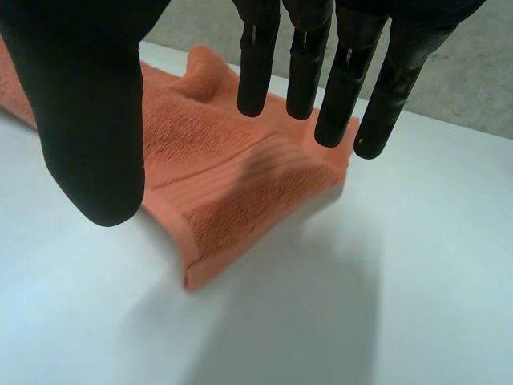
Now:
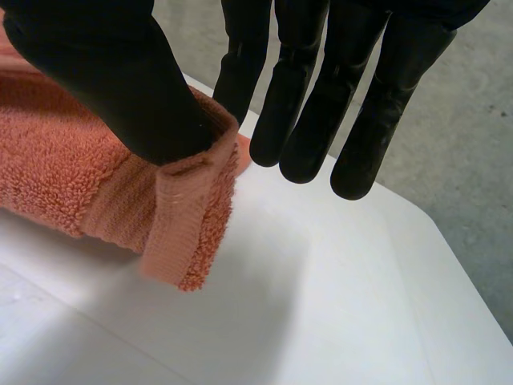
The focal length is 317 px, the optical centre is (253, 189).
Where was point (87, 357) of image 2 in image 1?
[325, 272]
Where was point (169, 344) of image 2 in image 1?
[368, 264]
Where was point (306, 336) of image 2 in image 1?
[462, 256]
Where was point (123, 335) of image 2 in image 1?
[338, 260]
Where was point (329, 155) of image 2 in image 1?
[420, 114]
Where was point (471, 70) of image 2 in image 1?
out of view
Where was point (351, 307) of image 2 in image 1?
[493, 235]
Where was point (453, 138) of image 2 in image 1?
out of view
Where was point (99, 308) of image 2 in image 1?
[315, 246]
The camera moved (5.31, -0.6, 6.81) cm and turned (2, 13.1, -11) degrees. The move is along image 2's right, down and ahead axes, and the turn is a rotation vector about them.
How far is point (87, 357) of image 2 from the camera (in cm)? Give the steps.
In image 1: (325, 272)
Lens distortion: small
Without the rotation = (325, 272) rotated by (-2, -13.1, 11) degrees = (234, 287)
Parallax in x = 234 - 87 = 147 px
Pixels from centre = 234 - 253 = -19 px
Depth = (focal length × move right - pixels from centre × move ahead) / parallax = (317 × 5.31 - (-19) × 6.81) / 147 = (1683.27 - (-129.39)) / 147 = 1812.66 / 147 = 12.3 cm
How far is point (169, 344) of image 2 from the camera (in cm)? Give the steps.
In image 1: (368, 264)
Lens distortion: small
Without the rotation = (368, 264) rotated by (-2, -13.1, 11) degrees = (276, 285)
Parallax in x = 276 - 169 = 107 px
Pixels from centre = 276 - 253 = 23 px
Depth = (focal length × move right - pixels from centre × move ahead) / parallax = (317 × 5.31 - 23 × 6.81) / 107 = (1683.27 - 156.63) / 107 = 1526.64 / 107 = 14.3 cm
